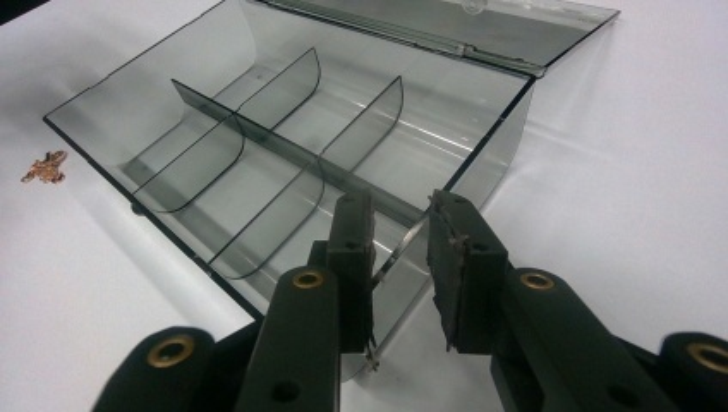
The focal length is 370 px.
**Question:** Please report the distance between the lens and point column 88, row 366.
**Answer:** 14.8 centimeters.

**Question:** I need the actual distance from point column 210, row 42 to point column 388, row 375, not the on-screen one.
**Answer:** 20.6 centimeters.

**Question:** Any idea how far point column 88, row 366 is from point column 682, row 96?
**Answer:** 28.7 centimeters.

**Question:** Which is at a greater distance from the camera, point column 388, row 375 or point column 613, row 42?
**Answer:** Point column 613, row 42.

